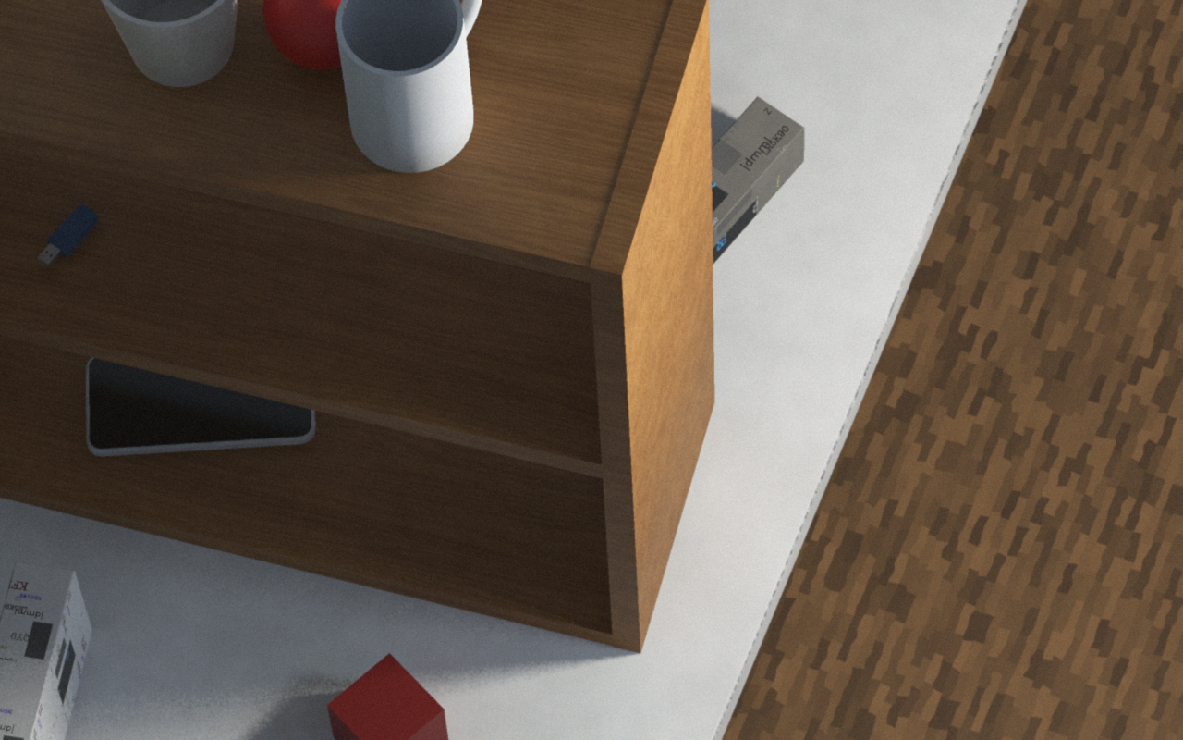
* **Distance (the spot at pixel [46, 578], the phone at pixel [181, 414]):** 0.17 m
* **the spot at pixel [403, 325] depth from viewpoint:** 2.82 m
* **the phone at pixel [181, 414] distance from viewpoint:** 3.06 m
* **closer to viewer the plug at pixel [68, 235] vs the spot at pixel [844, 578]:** the plug at pixel [68, 235]
